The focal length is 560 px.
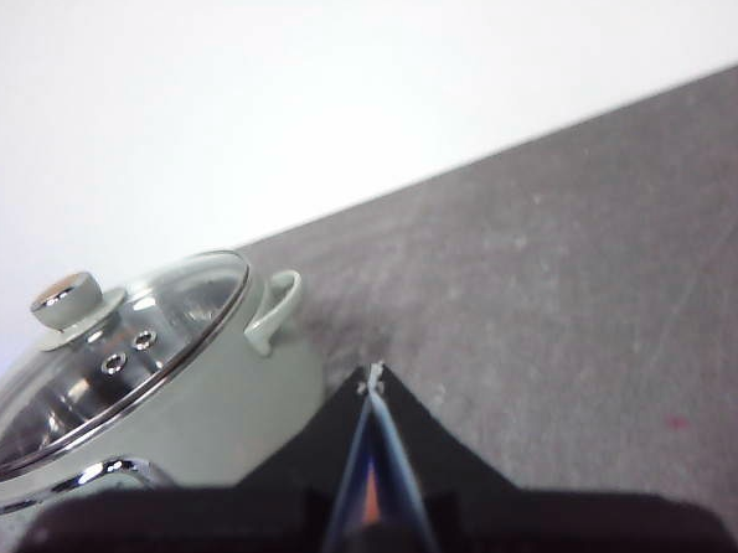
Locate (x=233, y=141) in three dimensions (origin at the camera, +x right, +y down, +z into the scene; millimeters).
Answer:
(-210, -209, 869)

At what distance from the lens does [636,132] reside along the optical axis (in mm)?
619

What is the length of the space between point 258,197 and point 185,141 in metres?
0.141

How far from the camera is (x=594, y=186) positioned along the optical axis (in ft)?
1.843

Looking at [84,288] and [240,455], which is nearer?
[240,455]

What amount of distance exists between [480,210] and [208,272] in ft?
1.052

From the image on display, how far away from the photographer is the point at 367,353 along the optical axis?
50.5 cm

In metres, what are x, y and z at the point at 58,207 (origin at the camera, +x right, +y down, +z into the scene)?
(-0.554, -0.123, 1.007)

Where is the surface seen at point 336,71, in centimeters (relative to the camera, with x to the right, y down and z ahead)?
(-4.5, -28.5, 77.5)

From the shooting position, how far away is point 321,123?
0.821 meters

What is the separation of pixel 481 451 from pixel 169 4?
0.727 m

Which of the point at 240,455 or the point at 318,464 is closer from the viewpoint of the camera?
the point at 318,464

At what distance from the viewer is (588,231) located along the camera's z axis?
1.647 feet

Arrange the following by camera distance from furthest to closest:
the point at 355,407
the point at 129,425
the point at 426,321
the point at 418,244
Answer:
the point at 418,244 > the point at 426,321 > the point at 129,425 > the point at 355,407

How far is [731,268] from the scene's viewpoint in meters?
0.382

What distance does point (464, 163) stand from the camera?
80.1cm

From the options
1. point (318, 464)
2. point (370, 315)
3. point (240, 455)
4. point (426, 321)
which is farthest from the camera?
point (370, 315)

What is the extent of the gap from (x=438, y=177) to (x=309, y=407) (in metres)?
0.481

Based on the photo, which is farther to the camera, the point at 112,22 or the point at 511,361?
the point at 112,22

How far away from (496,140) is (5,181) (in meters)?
0.848

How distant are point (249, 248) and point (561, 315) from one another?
616 millimetres

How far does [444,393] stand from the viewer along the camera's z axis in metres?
0.412

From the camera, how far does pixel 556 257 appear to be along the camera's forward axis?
1.614 feet
